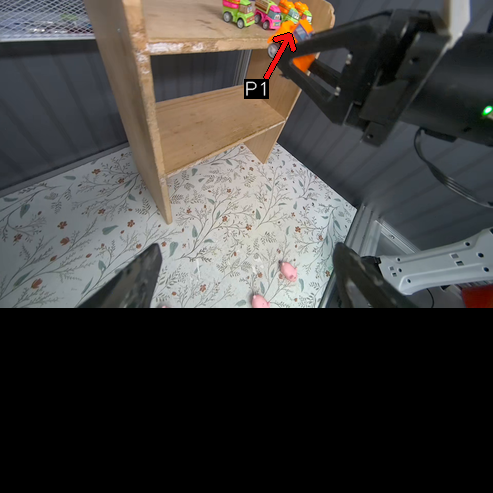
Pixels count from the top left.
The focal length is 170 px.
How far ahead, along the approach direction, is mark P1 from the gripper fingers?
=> 11.6 cm.
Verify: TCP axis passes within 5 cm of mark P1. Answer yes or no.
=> No.
